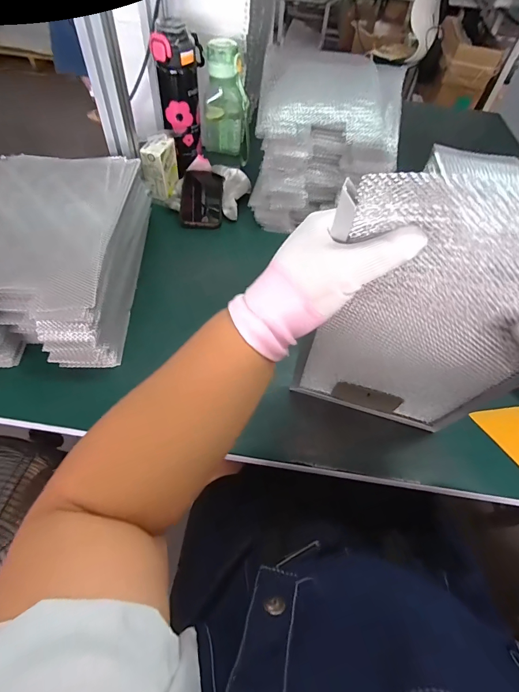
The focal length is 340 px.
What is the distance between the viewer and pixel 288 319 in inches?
9.19

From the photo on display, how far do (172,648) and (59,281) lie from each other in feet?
1.300

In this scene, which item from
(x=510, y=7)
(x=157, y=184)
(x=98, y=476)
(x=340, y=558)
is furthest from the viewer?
(x=510, y=7)

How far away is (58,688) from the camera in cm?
13.8

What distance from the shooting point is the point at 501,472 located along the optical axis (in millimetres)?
454

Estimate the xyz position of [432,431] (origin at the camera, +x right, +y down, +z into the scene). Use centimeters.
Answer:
(23.3, 11.5, 46.5)

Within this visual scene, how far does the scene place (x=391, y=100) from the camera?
0.553 meters

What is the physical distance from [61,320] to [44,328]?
0.094ft

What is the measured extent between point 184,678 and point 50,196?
1.944 ft

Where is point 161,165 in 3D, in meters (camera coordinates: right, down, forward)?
(-0.181, -0.333, 0.634)

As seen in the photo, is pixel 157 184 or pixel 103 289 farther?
pixel 157 184

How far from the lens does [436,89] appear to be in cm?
188.7

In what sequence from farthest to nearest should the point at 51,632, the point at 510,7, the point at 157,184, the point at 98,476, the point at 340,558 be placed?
the point at 510,7, the point at 157,184, the point at 340,558, the point at 98,476, the point at 51,632

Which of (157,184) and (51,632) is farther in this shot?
(157,184)

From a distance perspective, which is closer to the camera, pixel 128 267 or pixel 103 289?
pixel 103 289

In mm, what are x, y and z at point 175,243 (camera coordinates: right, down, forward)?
(-163, -199, 668)

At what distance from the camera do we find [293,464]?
43.8 cm

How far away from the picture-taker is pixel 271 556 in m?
0.406

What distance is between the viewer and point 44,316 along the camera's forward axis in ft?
1.301

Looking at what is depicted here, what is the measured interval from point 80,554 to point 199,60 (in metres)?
0.776

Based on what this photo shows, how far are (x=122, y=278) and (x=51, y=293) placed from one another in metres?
0.125

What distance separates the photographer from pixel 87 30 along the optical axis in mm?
473

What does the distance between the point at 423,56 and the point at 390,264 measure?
239.4cm
